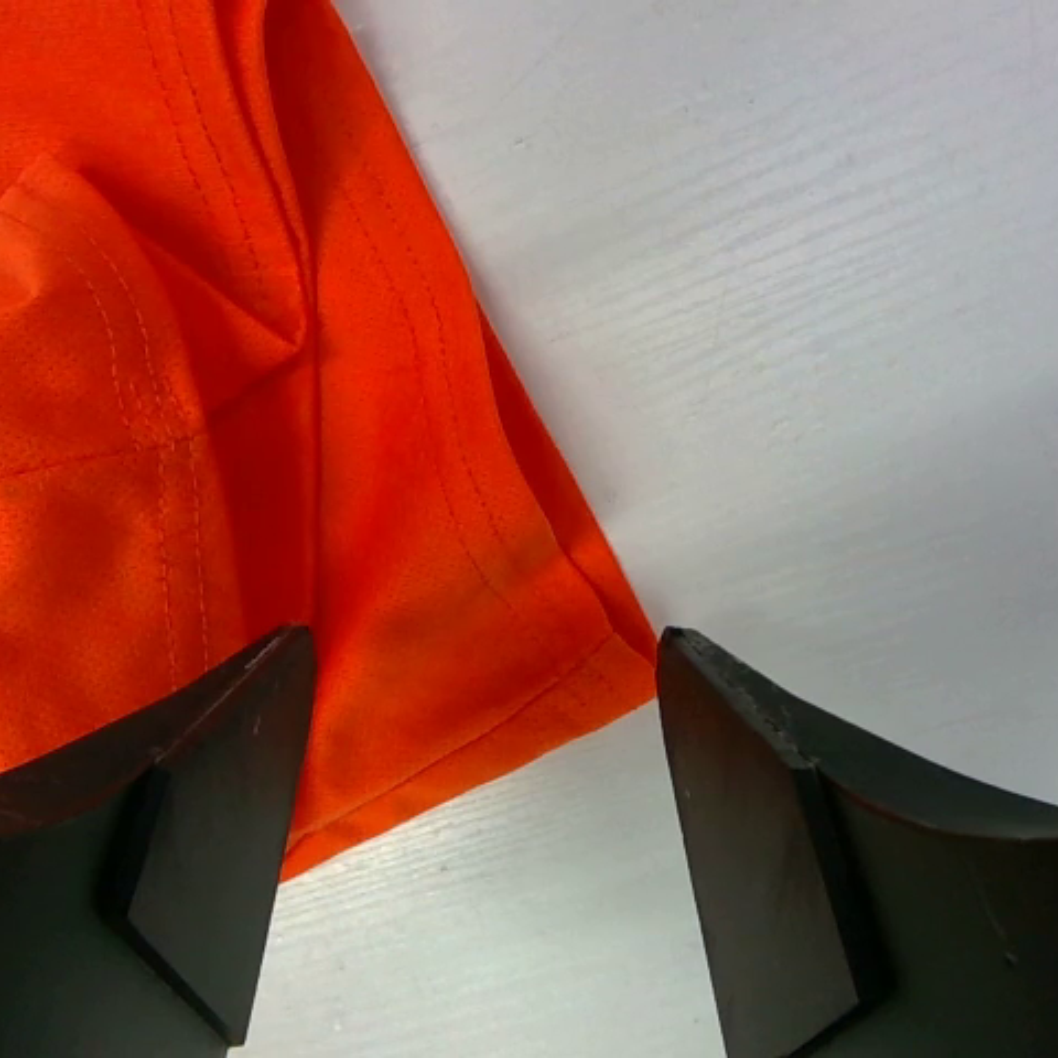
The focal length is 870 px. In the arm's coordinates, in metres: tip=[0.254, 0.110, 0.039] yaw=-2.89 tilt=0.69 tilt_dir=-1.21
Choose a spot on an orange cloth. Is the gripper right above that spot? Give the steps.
Orange cloth: at (153, 386)
Spot straight below the gripper: (497, 599)
Gap right in the image ≈ -0.061 m
Gap up in the image ≈ 0.045 m
Image right, in the arm's axes = (cos(yaw), sin(yaw)) = (cos(-2.89), sin(-2.89)) = (-0.969, -0.249)
Image up, in the arm's axes = (-sin(yaw), cos(yaw)) = (0.249, -0.969)
Move = gap right × image right + gap up × image up = -0.061 × (-0.969, -0.249) + 0.045 × (0.249, -0.969) = (0.070, -0.028) m
New position = tip + move = (0.254, 0.110) + (0.070, -0.028) = (0.324, 0.082) m
Distance to move = √(0.070² + (-0.028)²) = 0.075 m
Lined up (within 0.02 m)? 0.075 ≥ 0.02, so no
